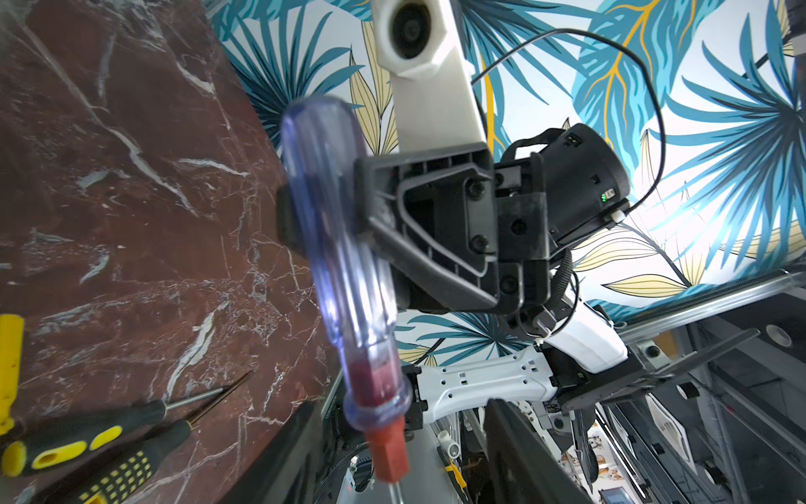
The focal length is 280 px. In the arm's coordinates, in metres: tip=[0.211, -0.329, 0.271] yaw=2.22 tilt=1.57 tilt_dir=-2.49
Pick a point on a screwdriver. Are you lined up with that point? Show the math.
Screwdriver: pixel (324, 148)
Spot straight below the gripper: below the picture
Offset right in the picture: about -0.078 m
Offset up in the picture: about 0.005 m
Picture right, in the arm's axes = (cos(yaw), sin(yaw)) = (cos(2.22), sin(2.22)) = (-0.605, 0.797)
Picture up, in the arm's axes = (-sin(yaw), cos(yaw)) = (-0.797, -0.605)
Move = offset right * picture right + offset up * picture up = -0.078 * (-0.605, 0.797) + 0.005 * (-0.797, -0.605) = (0.043, -0.065) m
Target = tip + move = (0.211, -0.329) + (0.043, -0.065) = (0.254, -0.394) m
Length of the move = sqrt(0.043^2 + (-0.065)^2) = 0.078 m
Lined up (within 0.02 m)? 0.078 >= 0.02, so no
